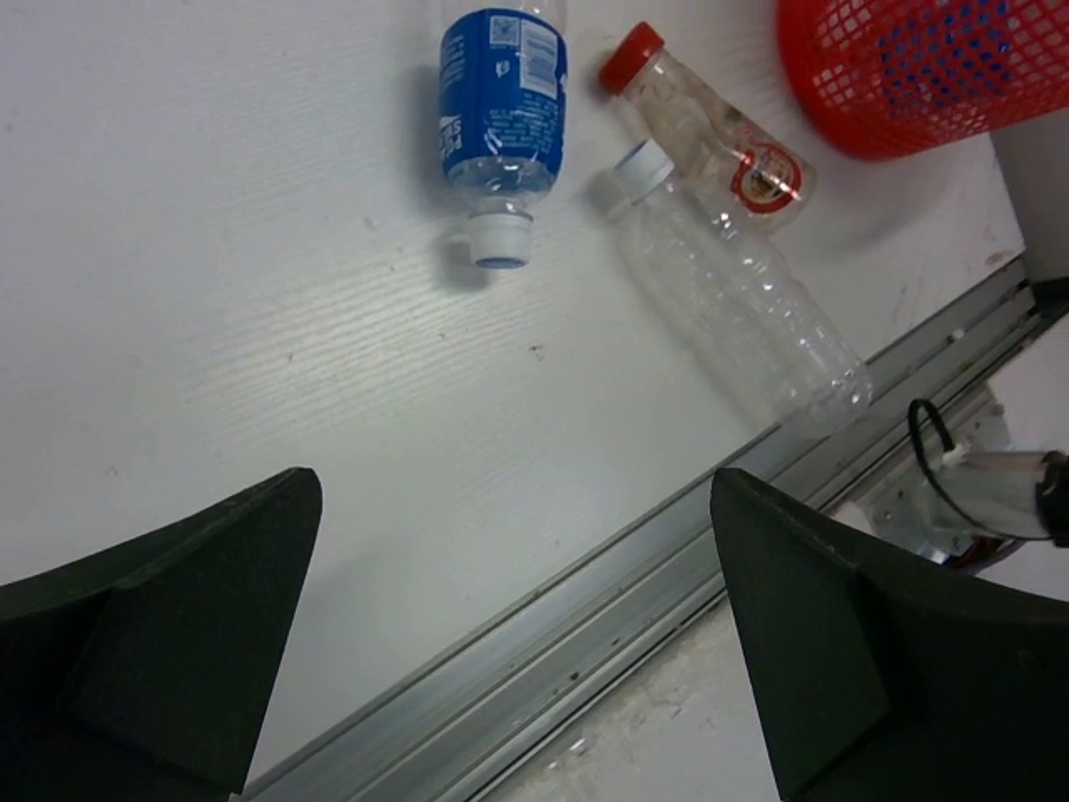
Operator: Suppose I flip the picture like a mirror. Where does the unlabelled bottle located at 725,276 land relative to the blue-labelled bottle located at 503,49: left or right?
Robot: Left
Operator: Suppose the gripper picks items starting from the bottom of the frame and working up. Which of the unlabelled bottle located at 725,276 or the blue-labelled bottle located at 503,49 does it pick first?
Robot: The unlabelled bottle
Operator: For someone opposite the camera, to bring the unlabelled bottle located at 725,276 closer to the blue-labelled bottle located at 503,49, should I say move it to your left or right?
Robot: Right
